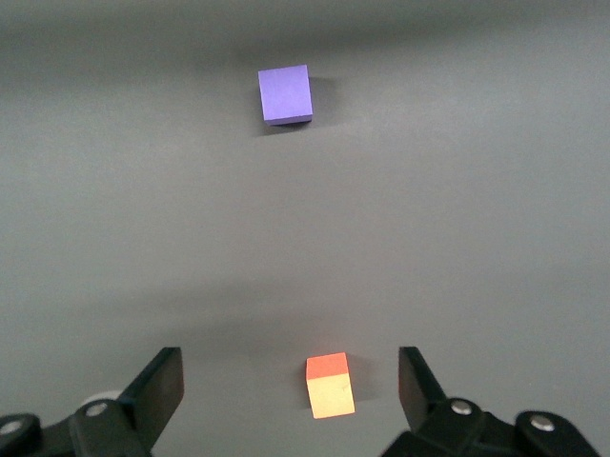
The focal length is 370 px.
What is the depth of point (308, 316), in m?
0.565
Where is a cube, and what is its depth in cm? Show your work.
Position in the image: (329, 386)
Edges: (307, 389), (350, 382)
Size in the image = √((350 − 307)² + (389 − 382)²) = 44 px
Actual size ≈ 6.1 cm
Distance from the camera = focal length × actual size / size in the image = 370 × 6.1 / 44 = 51.3 cm
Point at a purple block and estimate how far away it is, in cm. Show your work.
Position in the image: (284, 86)
Edges: (261, 98), (310, 92)
Size in the image = √((310 − 261)² + (98 − 92)²) = 49 px
Actual size ≈ 6.2 cm
Distance from the camera = focal length × actual size / size in the image = 370 × 6.2 / 49 = 46.8 cm
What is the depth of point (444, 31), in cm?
49.8
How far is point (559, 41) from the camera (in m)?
0.498
